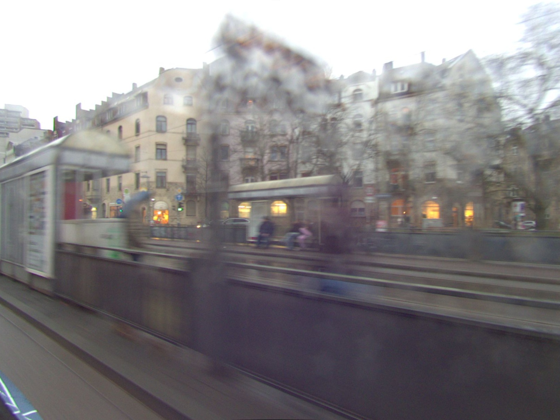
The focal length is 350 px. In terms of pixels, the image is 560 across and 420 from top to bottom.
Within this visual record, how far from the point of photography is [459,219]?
129 feet

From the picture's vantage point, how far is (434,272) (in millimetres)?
9205

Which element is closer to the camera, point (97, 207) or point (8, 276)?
point (97, 207)

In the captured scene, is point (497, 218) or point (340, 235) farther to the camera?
point (497, 218)

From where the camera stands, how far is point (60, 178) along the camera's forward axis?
19.6 ft

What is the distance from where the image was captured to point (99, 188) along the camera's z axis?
644 centimetres

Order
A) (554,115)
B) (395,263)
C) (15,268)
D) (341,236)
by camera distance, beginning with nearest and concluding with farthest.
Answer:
1. (341,236)
2. (15,268)
3. (395,263)
4. (554,115)

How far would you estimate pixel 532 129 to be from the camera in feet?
64.9

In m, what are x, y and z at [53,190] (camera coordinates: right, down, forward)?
(-3.83, -0.32, 5.87)

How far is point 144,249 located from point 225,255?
8634 millimetres

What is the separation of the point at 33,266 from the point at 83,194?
62.4 inches

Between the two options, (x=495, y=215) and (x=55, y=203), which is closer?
(x=55, y=203)

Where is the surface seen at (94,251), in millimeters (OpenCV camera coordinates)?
(-2580, 564, 4854)

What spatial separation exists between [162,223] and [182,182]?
5.63m

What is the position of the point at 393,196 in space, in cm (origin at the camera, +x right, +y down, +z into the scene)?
(676, -81, 2086)

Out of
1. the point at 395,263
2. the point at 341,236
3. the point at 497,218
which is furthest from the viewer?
the point at 497,218

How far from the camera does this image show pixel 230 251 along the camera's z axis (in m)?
14.7

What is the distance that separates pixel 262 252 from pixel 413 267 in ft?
20.0

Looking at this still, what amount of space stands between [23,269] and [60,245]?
6.81 ft

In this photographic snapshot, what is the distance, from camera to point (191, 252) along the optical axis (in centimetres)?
1563

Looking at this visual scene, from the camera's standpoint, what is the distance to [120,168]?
6735 millimetres

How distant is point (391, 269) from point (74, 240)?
7819 millimetres

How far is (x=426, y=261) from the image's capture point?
10533mm
